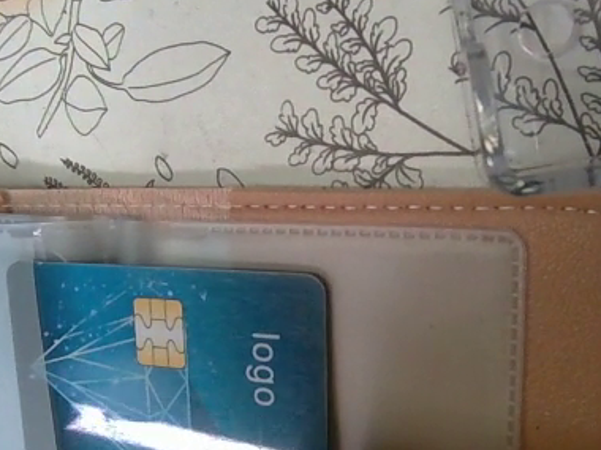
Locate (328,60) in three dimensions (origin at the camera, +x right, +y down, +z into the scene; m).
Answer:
(0.004, -0.024, 0.091)

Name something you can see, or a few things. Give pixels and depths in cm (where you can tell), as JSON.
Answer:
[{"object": "clear tray", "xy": [598, 75]}, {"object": "sleeved credit card", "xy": [179, 359], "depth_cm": 10.0}]

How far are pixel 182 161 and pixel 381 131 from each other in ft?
0.11

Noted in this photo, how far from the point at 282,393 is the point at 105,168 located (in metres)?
0.05

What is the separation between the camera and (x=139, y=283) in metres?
0.10

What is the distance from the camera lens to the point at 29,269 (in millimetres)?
111

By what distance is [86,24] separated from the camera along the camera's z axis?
108mm

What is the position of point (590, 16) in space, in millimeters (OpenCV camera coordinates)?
(36, -26, 76)

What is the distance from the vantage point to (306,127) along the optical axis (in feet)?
0.31

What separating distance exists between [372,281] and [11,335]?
69mm

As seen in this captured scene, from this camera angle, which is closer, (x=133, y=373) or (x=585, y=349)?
(x=585, y=349)

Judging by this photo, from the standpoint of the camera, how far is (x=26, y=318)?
0.369 ft

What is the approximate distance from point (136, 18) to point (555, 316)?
0.261ft

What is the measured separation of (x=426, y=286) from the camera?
86mm

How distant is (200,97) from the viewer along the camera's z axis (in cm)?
10.1

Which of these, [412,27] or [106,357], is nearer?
[412,27]

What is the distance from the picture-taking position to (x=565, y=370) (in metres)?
0.08
